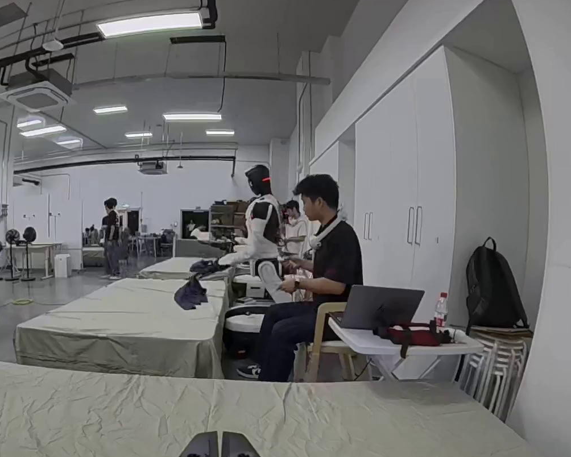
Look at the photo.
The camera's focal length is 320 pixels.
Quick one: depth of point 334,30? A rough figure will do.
6.0 metres
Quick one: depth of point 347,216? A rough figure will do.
4.2 metres
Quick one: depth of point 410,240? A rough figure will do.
2.3 metres
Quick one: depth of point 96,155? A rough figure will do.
7.4 metres
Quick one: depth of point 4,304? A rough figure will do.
3.2 metres
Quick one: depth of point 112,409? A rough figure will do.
0.7 metres
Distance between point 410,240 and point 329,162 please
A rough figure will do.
2.7 metres
